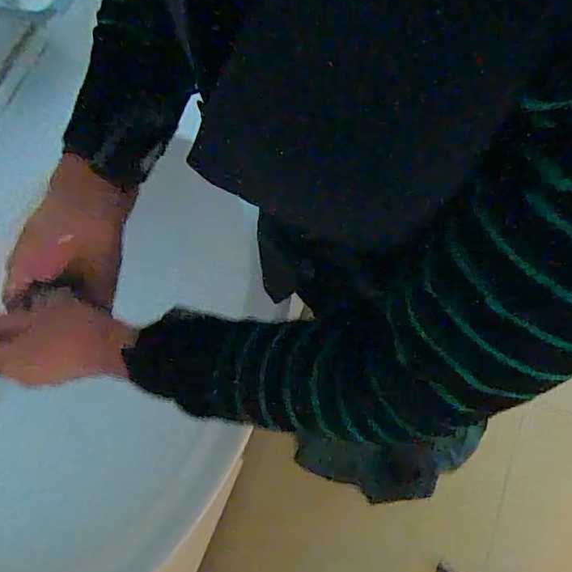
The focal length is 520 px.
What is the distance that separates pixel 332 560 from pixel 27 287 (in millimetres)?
1167

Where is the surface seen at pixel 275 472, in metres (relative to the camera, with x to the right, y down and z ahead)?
(-0.027, 0.507, 1.390)

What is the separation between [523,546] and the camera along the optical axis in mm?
1249

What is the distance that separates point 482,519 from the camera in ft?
4.206

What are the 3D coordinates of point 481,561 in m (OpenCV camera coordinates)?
(0.495, 0.698, 1.248)

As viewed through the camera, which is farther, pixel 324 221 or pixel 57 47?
pixel 57 47

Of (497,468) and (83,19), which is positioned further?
(497,468)

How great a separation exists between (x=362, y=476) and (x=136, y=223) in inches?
43.64

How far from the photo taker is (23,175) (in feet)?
2.503

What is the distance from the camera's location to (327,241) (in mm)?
410

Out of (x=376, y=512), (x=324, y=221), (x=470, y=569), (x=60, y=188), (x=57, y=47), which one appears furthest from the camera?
(x=376, y=512)

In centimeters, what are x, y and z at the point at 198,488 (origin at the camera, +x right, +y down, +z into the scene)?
(-9.0, 21.1, 53.9)

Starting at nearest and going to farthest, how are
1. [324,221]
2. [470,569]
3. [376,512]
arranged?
[324,221] < [470,569] < [376,512]

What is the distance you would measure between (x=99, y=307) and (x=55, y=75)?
45.2cm

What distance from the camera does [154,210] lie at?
1.561 ft

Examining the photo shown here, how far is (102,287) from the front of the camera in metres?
0.467

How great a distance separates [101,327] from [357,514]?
1139 mm

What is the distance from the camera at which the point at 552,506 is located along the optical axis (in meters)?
1.273

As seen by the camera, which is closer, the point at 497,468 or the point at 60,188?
the point at 60,188

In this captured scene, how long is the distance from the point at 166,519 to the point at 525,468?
3.610ft

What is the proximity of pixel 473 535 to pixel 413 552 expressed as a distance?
0.163 meters

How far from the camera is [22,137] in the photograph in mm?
761

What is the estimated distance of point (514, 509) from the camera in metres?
1.282
